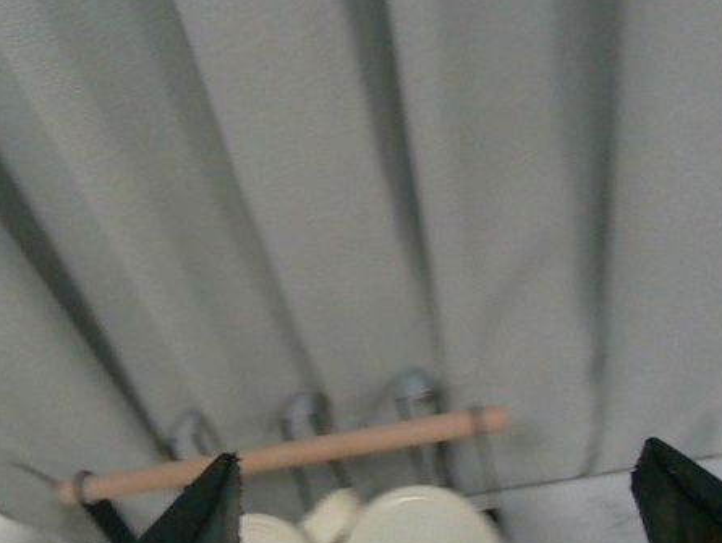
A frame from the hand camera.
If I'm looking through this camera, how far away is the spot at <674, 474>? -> The camera is 8.8 centimeters from the spot at <674, 474>.
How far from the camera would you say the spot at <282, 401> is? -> I'd estimate 38.4 centimeters.
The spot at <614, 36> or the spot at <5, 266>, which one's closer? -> The spot at <614, 36> is closest.
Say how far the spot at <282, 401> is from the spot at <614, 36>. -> Roughly 25.7 centimeters in a straight line.
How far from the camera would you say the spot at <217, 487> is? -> The spot at <217, 487> sits about 8.8 centimeters away.
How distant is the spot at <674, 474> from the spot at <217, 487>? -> It comes to 6.4 centimeters.
